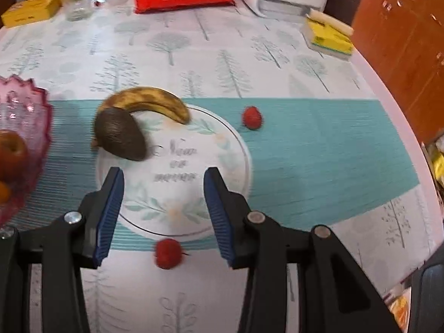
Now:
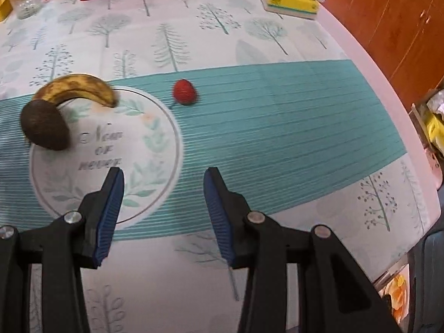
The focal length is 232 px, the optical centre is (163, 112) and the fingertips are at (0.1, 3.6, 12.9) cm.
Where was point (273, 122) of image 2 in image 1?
[321, 150]
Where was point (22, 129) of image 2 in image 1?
[94, 135]
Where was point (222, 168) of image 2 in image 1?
[283, 187]
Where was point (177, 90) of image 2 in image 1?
[247, 116]
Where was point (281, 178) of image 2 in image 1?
[326, 198]
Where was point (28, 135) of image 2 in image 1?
[103, 142]
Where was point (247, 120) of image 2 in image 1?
[301, 147]
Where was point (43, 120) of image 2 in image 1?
[123, 129]
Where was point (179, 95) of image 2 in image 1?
[249, 120]
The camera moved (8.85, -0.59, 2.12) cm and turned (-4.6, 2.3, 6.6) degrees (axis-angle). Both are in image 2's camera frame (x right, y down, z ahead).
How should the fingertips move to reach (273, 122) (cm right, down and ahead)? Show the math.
Same point in image 1: (321, 150)
Lens distortion: too large to triangulate
Estimated depth ~ 28.9 cm
Right of the camera ~ 14.9 cm
Down from the camera ~ 1.3 cm
Offset = (right, down, depth) - fingertips = (14.9, 1.3, 28.9) - (0.1, 3.6, 12.9) = (14.8, -2.3, 16.0) cm
Would the fingertips close on that exact spot? no
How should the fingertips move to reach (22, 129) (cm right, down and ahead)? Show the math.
Same point in image 1: (94, 135)
Lens distortion: too large to triangulate
Estimated depth ~ 25.5 cm
Right of the camera ~ -17.8 cm
Down from the camera ~ 2.1 cm
Offset = (right, down, depth) - fingertips = (-17.8, 2.1, 25.5) - (0.1, 3.6, 12.9) = (-17.9, -1.5, 12.6) cm
Would the fingertips close on that exact spot? no
